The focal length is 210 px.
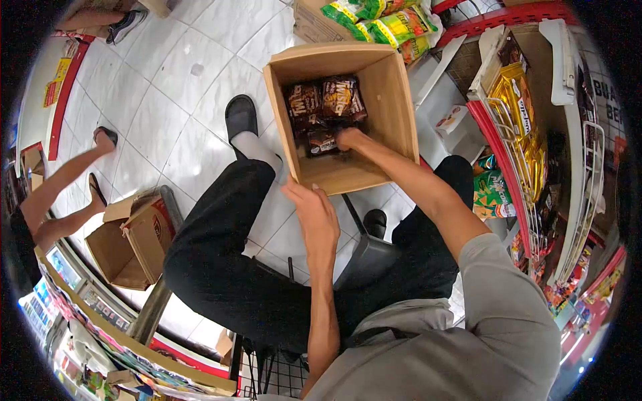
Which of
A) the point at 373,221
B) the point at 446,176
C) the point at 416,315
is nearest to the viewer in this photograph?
the point at 416,315

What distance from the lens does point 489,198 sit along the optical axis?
649 mm

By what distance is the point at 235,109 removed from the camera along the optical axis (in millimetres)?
671

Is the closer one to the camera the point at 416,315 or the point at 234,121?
the point at 416,315

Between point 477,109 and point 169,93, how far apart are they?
1.037 meters

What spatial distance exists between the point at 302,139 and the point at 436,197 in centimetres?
53.4

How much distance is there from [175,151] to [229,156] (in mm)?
274

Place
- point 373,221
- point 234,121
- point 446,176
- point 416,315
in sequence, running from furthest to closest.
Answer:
1. point 373,221
2. point 234,121
3. point 446,176
4. point 416,315

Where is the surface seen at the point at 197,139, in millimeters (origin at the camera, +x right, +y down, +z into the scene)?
(-497, -244, 710)

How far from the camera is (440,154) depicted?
0.674 m

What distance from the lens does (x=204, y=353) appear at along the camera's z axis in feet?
4.069

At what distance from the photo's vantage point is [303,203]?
0.390m

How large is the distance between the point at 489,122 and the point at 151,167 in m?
1.176

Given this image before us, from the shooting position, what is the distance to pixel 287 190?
0.399 meters

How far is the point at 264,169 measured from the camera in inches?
25.61

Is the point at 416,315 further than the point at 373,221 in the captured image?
No

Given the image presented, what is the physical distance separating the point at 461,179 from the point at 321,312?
52.4 centimetres

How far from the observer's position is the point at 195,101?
25.56 inches

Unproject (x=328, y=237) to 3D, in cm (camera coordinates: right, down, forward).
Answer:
(1.6, 6.8, 36.1)

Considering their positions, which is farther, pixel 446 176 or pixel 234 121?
pixel 234 121

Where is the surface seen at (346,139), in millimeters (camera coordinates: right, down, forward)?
(67, -149, 491)

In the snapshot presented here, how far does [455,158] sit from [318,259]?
1.673ft

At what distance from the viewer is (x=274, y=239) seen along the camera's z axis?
926 mm
